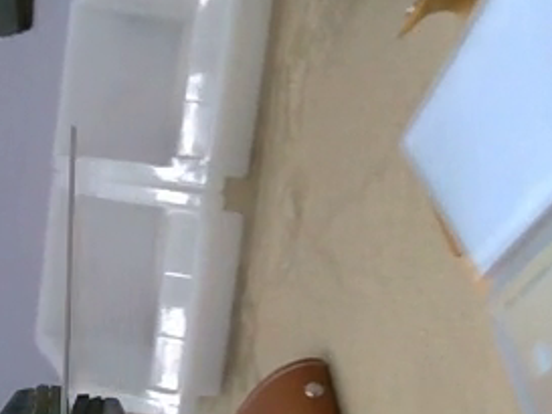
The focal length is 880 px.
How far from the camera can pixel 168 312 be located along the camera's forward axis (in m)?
0.45

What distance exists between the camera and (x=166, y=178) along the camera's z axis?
1.474 ft

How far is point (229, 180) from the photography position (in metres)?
0.46

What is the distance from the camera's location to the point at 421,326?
330 mm

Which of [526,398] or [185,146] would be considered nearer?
[526,398]

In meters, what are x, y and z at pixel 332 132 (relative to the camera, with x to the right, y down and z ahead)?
(0.023, -0.033, 0.404)

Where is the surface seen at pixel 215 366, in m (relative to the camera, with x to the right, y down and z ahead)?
(-0.034, 0.086, 0.466)

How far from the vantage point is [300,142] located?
1.423 feet

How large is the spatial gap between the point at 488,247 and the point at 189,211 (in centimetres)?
19.1

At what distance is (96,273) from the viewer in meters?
0.57

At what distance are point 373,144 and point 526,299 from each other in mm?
120

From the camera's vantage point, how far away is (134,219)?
0.58 metres

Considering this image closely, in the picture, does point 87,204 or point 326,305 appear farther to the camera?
point 87,204

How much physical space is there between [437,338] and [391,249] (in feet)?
0.15

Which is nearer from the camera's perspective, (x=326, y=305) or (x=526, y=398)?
(x=526, y=398)

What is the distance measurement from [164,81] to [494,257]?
14.11 inches

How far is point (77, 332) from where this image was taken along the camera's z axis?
0.57 metres

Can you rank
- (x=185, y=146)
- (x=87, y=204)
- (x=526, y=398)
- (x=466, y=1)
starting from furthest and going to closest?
(x=87, y=204) > (x=185, y=146) > (x=466, y=1) > (x=526, y=398)

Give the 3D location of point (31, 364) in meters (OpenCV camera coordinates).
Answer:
(-0.210, 0.135, 0.721)

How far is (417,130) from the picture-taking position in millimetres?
316

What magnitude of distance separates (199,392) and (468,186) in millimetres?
214

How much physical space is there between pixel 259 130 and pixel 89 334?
0.20 meters

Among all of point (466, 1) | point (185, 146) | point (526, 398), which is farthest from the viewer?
point (185, 146)
